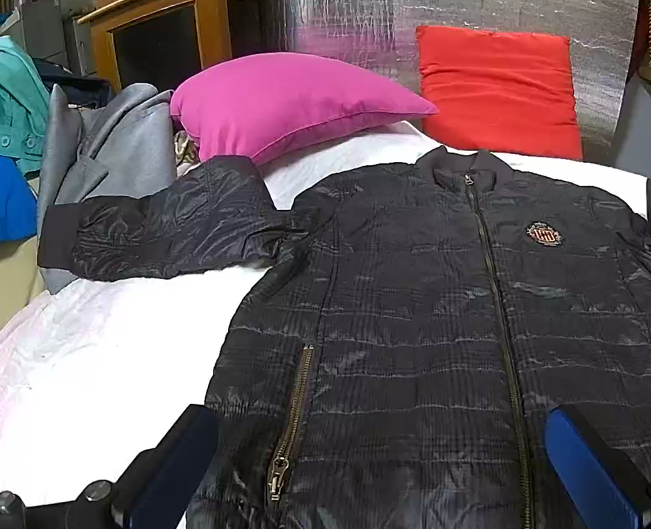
Ranking pixel (219, 267) and pixel (109, 396) by depth, the farther comes out as pixel (219, 267).
Ranking pixel (252, 382) and pixel (618, 491) by depth, the farther comes out as pixel (252, 382).
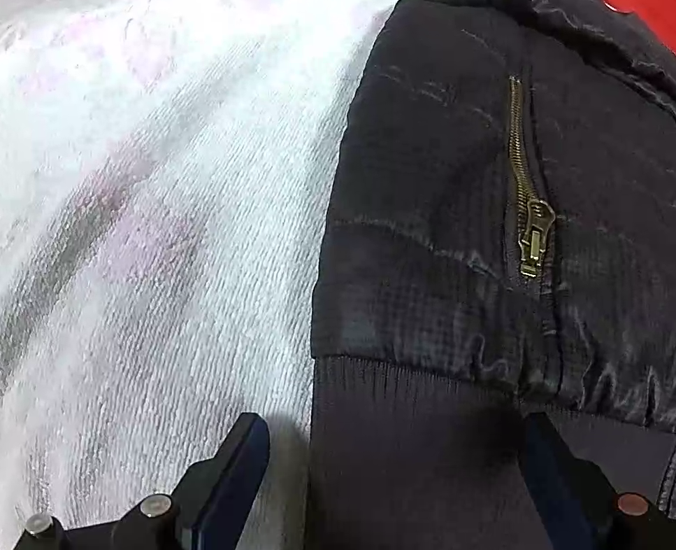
Ranking pixel (672, 422) and pixel (659, 150) by depth, the farther comes out as pixel (659, 150).
Ranking pixel (390, 288) and pixel (157, 64) by depth, the farther comes out as pixel (157, 64).
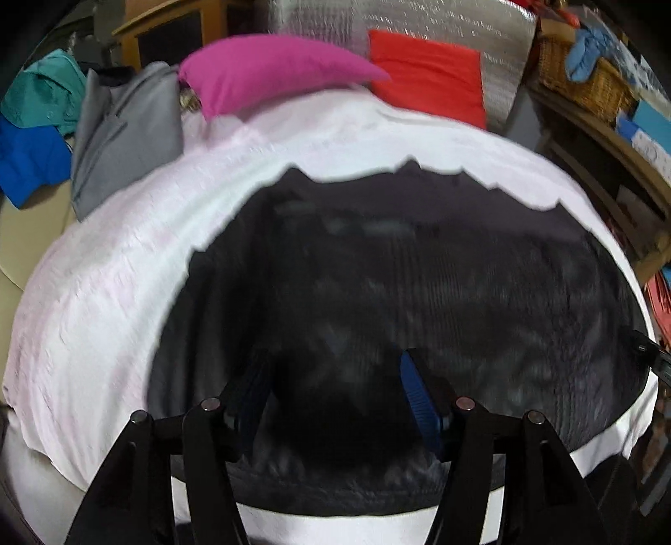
Ranking pixel (495, 349) and pixel (281, 450) by depth, the farther comes out as pixel (495, 349).
Ranking pixel (482, 418) and pixel (518, 406) by depth, the farther comes out as pixel (518, 406).
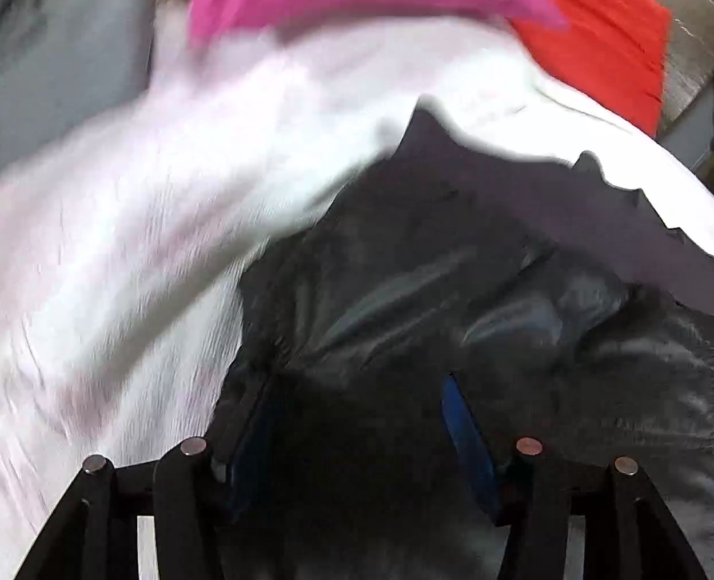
Ranking pixel (181, 211) and pixel (500, 298) by depth, the farther comes out as pixel (181, 211).
Ranking pixel (402, 315) and pixel (496, 138) by depth, the farther comes out as pixel (496, 138).
